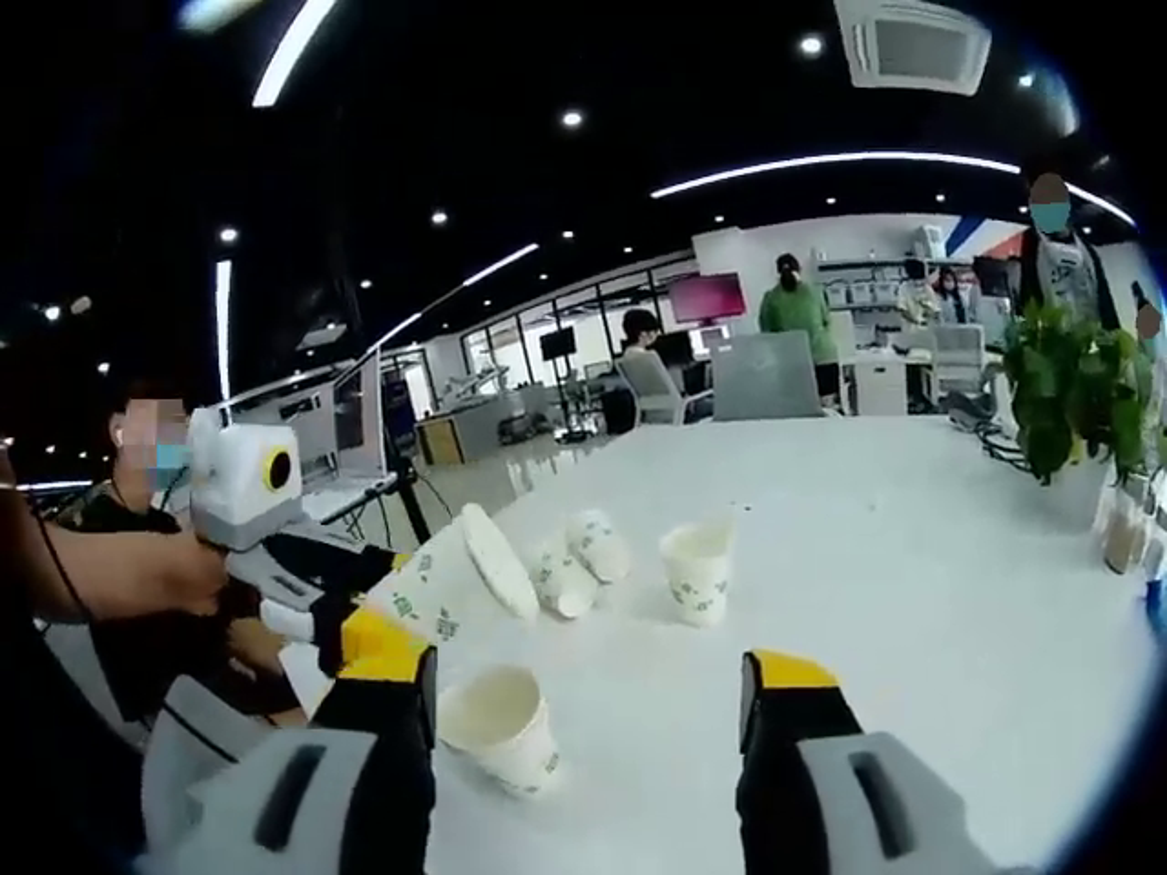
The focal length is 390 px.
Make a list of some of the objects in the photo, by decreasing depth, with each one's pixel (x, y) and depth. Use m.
white ceiling air conditioner: [332, 332], 4.078 m
pink monitor screen: [701, 298], 2.747 m
gray office chair: [657, 396], 2.394 m
gray office chair: [761, 376], 1.449 m
white paper cup: [591, 536], 0.473 m
white paper cup: [562, 584], 0.399 m
white paper cup: [697, 558], 0.364 m
white paper cup: [498, 719], 0.188 m

